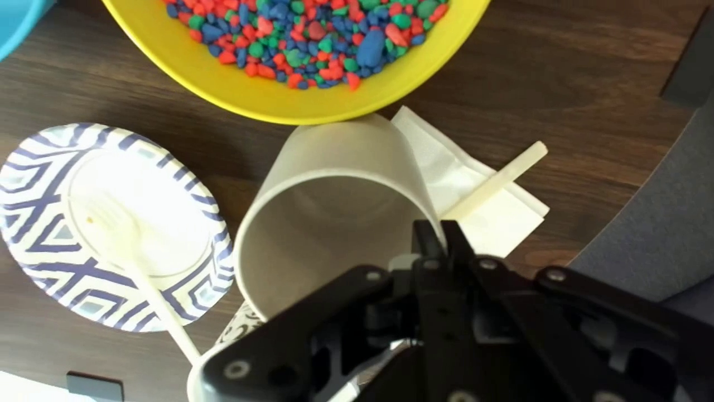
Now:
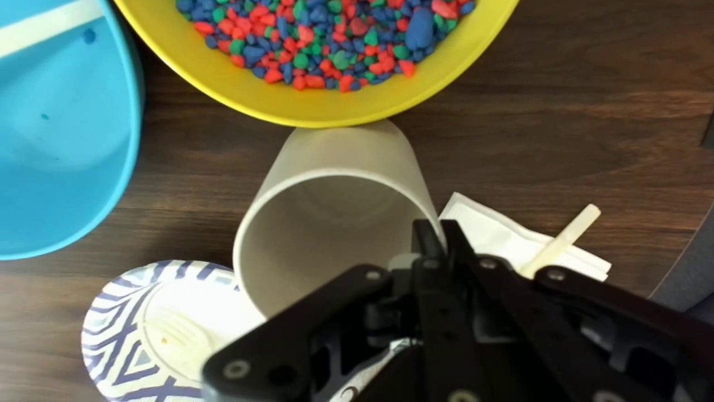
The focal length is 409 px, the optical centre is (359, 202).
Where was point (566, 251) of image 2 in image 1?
[506, 187]
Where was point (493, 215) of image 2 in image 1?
[437, 135]
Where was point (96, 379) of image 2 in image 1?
[8, 242]
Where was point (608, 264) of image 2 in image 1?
[546, 209]
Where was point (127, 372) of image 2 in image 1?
[44, 242]
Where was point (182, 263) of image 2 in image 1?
[104, 128]
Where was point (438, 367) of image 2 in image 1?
on the gripper
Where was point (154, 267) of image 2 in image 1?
[74, 127]
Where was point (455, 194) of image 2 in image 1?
[402, 108]
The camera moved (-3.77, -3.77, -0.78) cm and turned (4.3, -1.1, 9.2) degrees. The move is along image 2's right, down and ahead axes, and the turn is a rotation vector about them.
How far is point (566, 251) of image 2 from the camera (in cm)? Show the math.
Same point in image 1: (506, 187)
Lens distortion: small
Corrected for the turn = (506, 187) rotated by (-4.3, 1.1, -9.2) degrees = (513, 194)
Parallax in y = 194 - 251 = -57 px
Pixels from centre = 194 - 202 = -8 px
Depth = (focal length · move down - pixels from centre · move ahead) / parallax = (409 · (-3.77) - (-8) · (-0.78)) / (-57) = (-1541.93 - 6.24) / (-57) = -1548.17 / (-57) = 27.2 cm
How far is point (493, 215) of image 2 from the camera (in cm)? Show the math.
Same point in image 1: (437, 135)
Lens distortion: small
Corrected for the turn = (437, 135) rotated by (-4.3, 1.1, -9.2) degrees = (435, 154)
Parallax in y = 154 - 215 = -61 px
Pixels from centre = 154 - 202 = -48 px
Depth = (focal length · move down - pixels from centre · move ahead) / parallax = (409 · (-3.77) - (-48) · (-0.78)) / (-61) = (-1541.93 - 37.44) / (-61) = -1579.37 / (-61) = 25.9 cm
